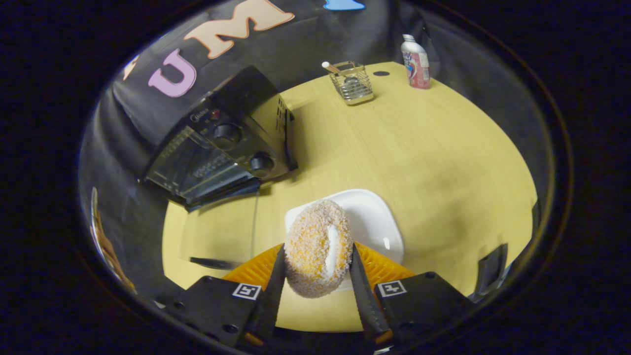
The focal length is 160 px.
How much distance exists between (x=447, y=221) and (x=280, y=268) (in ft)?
0.670

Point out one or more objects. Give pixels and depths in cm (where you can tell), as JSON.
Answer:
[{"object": "black glass-doored toaster oven", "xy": [222, 143]}, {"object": "square white plate", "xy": [377, 217], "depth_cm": 19.1}, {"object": "sugar-crusted ring doughnut", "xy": [315, 249]}, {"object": "yellow counter", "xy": [419, 148], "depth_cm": 22.5}]

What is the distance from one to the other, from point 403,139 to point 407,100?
155mm

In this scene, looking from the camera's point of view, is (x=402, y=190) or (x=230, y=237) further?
(x=230, y=237)

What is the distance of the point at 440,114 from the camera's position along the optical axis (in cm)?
23.9

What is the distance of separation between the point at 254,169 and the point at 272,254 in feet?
0.484

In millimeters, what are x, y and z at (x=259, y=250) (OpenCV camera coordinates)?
(-96, 120, 223)

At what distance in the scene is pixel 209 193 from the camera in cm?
28.9

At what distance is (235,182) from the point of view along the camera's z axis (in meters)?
0.276

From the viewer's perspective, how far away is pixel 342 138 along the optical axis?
0.290 meters

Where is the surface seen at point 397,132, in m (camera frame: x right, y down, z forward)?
(0.140, -0.106, 0.255)

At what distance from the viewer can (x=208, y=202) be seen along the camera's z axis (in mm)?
298

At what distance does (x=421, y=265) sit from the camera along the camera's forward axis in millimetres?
143

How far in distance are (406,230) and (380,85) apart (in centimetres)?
42.7

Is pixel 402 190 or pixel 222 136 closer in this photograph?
pixel 222 136

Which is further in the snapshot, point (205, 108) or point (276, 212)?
point (276, 212)

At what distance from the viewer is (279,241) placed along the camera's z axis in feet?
0.732

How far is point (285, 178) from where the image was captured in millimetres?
287
